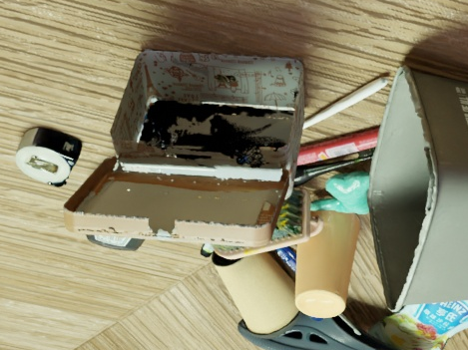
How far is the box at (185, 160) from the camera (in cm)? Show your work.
Edge pixels: (68, 198), (287, 197)
Actual size parallel to the image plane ≈ 20.7 cm
Size in the image = sqrt((287 - 68)^2 + (198 - 197)^2) = 219 px
Focal length ≈ 920 px
Distance from the camera = focal length * actual size / size in the image = 920 * 20.7 / 219 = 87.0 cm
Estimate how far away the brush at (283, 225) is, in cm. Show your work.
Edge pixels: (215, 255), (309, 189)
Actual size parallel to the image plane ≈ 13.5 cm
Size in the image = sqrt((309 - 215)^2 + (255 - 189)^2) = 115 px
Distance from the camera = focal length * actual size / size in the image = 920 * 13.5 / 115 = 108.0 cm
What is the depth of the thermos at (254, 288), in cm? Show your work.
Edge pixels: (213, 255), (294, 318)
Actual size parallel to the image plane ≈ 13.3 cm
Size in the image = sqrt((294 - 213)^2 + (318 - 255)^2) = 103 px
Distance from the camera = focal length * actual size / size in the image = 920 * 13.3 / 103 = 118.8 cm
